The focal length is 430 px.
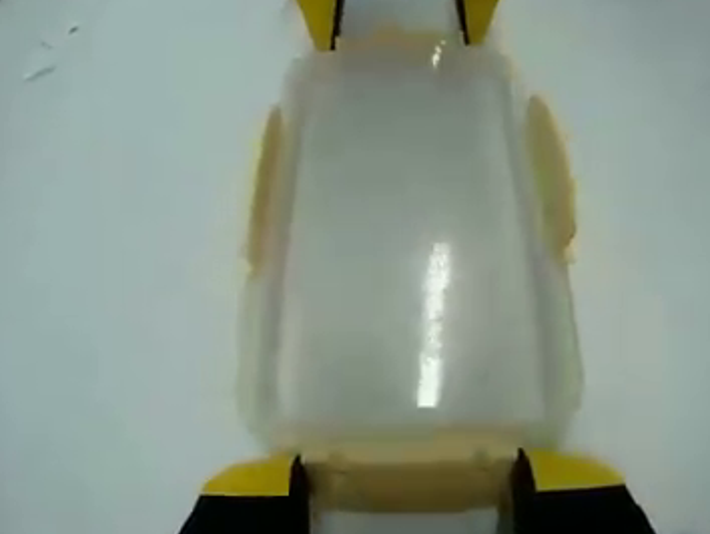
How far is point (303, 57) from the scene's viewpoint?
0.204 meters

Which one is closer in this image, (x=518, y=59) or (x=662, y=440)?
(x=662, y=440)

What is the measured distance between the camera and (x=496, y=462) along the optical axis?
10.4cm

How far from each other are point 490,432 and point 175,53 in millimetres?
265

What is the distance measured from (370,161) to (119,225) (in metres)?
0.119

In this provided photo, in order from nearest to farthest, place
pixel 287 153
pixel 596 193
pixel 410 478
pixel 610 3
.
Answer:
1. pixel 410 478
2. pixel 596 193
3. pixel 287 153
4. pixel 610 3

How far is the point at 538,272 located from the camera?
0.459 feet

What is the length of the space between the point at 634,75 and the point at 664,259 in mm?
111

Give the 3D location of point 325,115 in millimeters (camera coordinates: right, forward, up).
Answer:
(-14, 182, 67)

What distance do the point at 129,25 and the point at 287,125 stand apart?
0.214m

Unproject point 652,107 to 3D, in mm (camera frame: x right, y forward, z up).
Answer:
(146, 163, 80)

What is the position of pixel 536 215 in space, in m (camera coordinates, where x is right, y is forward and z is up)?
(0.068, 0.149, 0.019)

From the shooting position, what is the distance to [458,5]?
0.167 metres

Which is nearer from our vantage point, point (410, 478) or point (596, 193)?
point (410, 478)

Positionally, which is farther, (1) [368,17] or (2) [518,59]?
(1) [368,17]

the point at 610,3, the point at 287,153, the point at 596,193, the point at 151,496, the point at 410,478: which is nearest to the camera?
the point at 410,478

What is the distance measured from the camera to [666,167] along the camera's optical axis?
0.149 metres

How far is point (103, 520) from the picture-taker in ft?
0.409

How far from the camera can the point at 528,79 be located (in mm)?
178

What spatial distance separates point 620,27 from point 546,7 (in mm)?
48

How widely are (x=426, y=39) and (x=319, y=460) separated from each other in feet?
0.650

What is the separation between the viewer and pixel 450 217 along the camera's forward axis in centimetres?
15.3

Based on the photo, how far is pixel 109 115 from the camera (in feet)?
0.705
